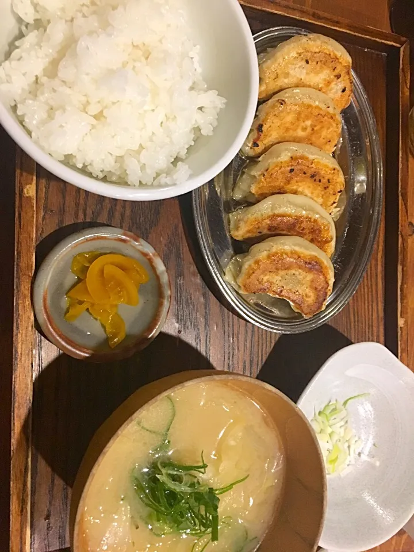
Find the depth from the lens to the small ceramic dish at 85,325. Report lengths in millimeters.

about 487 mm

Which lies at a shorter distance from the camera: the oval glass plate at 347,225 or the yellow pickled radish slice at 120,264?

the yellow pickled radish slice

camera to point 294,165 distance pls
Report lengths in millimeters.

about 523 mm

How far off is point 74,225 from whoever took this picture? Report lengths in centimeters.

about 50.3 cm

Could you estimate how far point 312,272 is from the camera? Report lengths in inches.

about 20.9 in

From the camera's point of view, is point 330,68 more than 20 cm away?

yes

